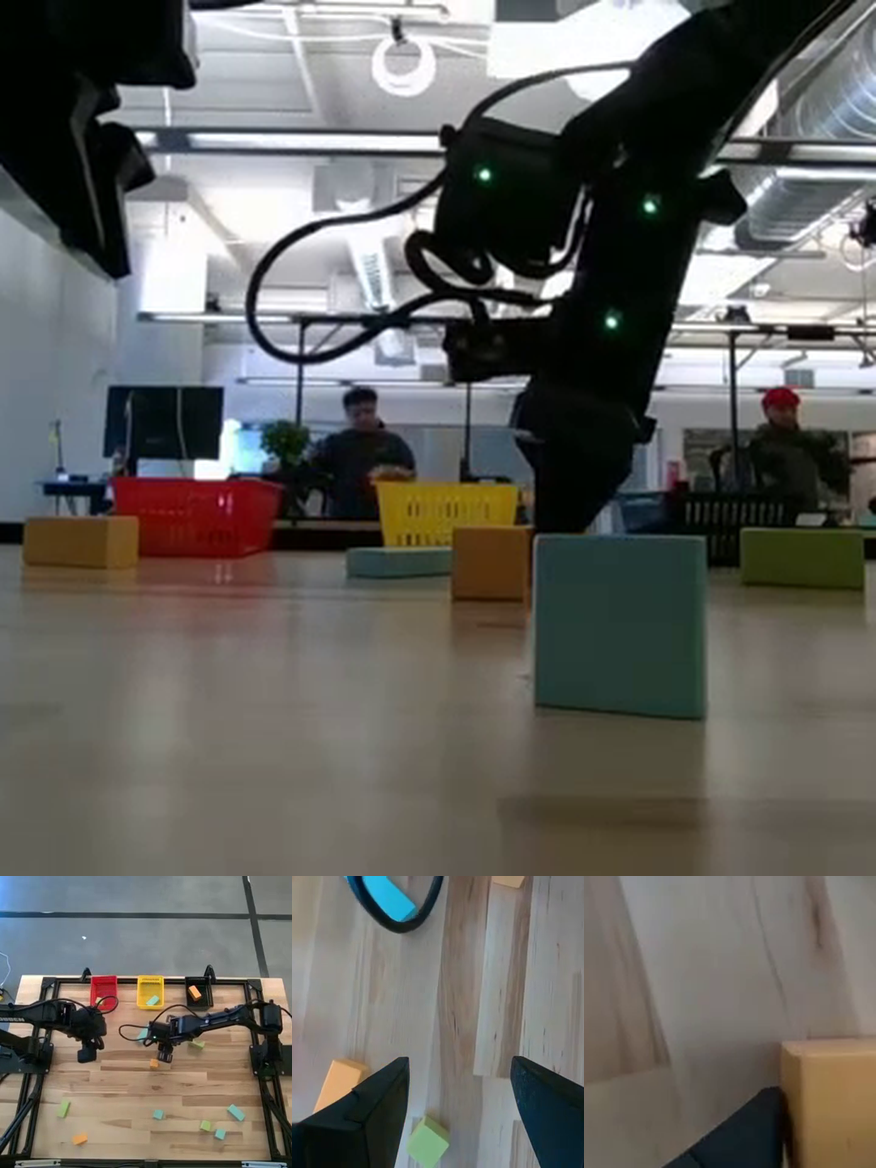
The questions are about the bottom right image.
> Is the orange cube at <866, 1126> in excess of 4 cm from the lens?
yes
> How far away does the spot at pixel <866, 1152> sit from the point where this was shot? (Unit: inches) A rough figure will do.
~3 in
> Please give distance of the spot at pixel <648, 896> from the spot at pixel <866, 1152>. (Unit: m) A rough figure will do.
~0.07 m
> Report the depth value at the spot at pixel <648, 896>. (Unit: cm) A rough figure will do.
~11 cm
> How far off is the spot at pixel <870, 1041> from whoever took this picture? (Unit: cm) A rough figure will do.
~10 cm
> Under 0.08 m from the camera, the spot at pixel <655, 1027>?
no
